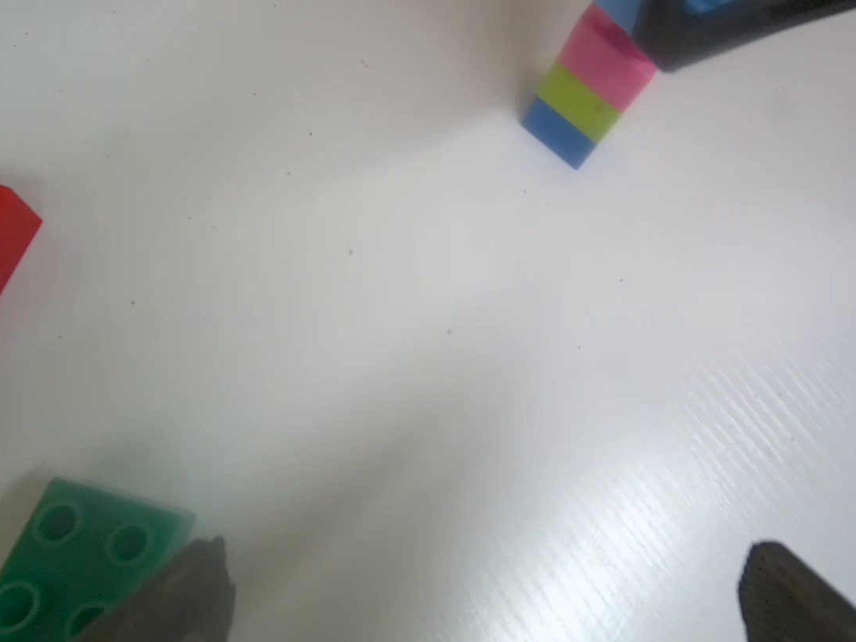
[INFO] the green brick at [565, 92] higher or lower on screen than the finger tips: Higher
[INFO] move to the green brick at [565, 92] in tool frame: Right by 30 millimetres, up by 53 millimetres, forward by 148 millimetres
